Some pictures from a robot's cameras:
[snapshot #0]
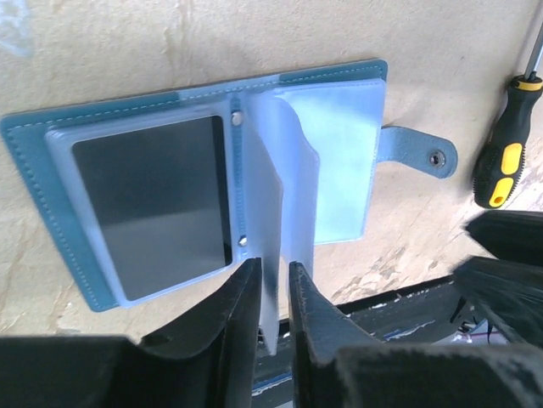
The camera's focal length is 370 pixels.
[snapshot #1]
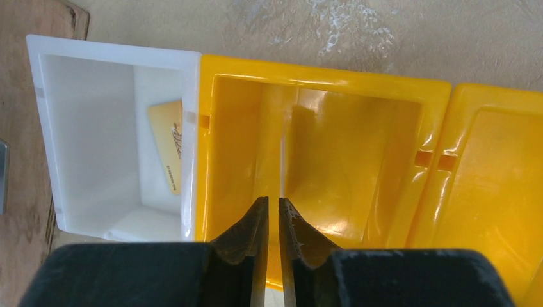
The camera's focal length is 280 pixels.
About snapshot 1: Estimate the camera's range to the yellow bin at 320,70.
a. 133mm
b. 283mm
a
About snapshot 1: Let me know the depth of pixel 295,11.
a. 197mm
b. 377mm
a
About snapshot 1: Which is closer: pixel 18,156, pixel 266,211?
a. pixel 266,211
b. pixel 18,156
a
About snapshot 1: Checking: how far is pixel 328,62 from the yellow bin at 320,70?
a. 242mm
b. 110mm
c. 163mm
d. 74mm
d
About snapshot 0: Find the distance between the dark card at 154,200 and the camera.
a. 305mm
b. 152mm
b
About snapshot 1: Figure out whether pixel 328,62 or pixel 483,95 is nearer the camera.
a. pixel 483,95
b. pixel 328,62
a
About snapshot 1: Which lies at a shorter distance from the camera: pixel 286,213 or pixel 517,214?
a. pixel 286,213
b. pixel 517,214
a
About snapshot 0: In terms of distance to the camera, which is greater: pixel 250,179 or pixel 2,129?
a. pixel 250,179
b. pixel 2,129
a
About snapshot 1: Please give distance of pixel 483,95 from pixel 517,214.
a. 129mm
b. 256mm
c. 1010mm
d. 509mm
a
